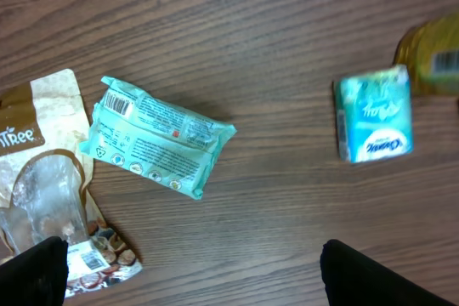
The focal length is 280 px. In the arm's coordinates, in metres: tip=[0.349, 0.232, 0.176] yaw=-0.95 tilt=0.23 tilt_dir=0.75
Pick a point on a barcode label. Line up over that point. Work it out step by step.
Barcode label: at (451, 60)
Spot straight below the gripper: (206, 156)
Offset right in the picture ≈ 0.169 m
Offset up in the picture ≈ 0.078 m
Picture right, in the arm's axes = (cos(yaw), sin(yaw)) = (cos(-0.95), sin(-0.95)) = (0.582, -0.813)
Picture up, in the arm's axes = (-sin(yaw), cos(yaw)) = (0.813, 0.582)
Move = offset right * picture right + offset up * picture up = 0.169 * (0.582, -0.813) + 0.078 * (0.813, 0.582) = (0.162, -0.092) m
New position = tip + move = (0.349, 0.232) + (0.162, -0.092) = (0.511, 0.140) m
Distance to move = sqrt(0.162^2 + (-0.092)^2) = 0.186 m
Lined up before moving (within 0.02 m)? 0.186 >= 0.02, so no
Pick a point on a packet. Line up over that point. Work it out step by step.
Packet: at (153, 138)
Spot straight below the gripper: (206, 156)
Offset right in the picture ≈ -0.048 m
Offset up in the picture ≈ 0.014 m
Picture right, in the arm's axes = (cos(yaw), sin(yaw)) = (cos(-0.95), sin(-0.95)) = (0.582, -0.813)
Picture up, in the arm's axes = (-sin(yaw), cos(yaw)) = (0.813, 0.582)
Move = offset right * picture right + offset up * picture up = -0.048 * (0.582, -0.813) + 0.014 * (0.813, 0.582) = (-0.017, 0.047) m
New position = tip + move = (0.349, 0.232) + (-0.017, 0.047) = (0.332, 0.279) m
Distance to move = sqrt((-0.017)^2 + 0.047^2) = 0.050 m
Lined up before moving (within 0.02 m)? 0.050 >= 0.02, so no
